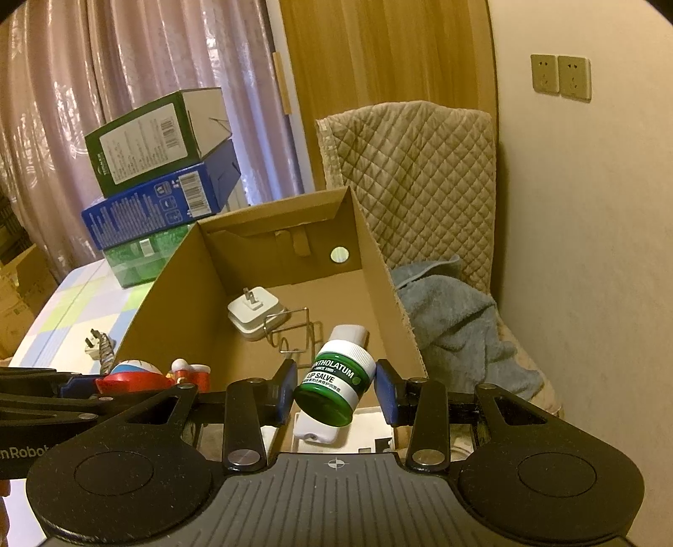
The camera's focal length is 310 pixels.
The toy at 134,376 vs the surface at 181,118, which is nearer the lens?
Should be the toy at 134,376.
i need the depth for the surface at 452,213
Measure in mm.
Close to 702 millimetres.
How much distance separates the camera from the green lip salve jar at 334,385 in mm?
It's 121 millimetres away.
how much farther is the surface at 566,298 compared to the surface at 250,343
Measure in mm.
My estimate is 225 millimetres.
